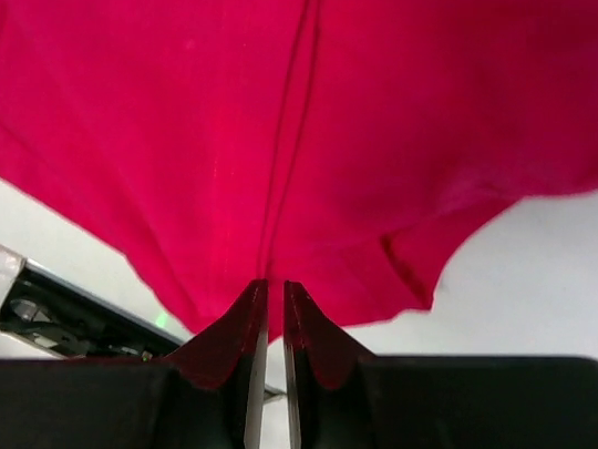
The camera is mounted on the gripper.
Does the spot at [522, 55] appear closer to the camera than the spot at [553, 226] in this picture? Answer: Yes.
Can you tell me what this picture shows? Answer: A dark gripper is positioned over a piece of red fabric, which looks like a garment, spread on a white surface, with a dark slot or channel visible at the lower left.
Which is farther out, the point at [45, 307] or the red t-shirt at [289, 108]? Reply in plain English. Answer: The point at [45, 307], I'd say.
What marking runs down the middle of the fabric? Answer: Two thin, dark, roughly parallel lines
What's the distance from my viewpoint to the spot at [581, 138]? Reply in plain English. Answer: 0.131 m or so.
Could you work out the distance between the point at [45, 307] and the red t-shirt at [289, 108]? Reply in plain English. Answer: The distance is about 0.230 m.
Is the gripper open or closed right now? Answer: Slightly open, nearly closed
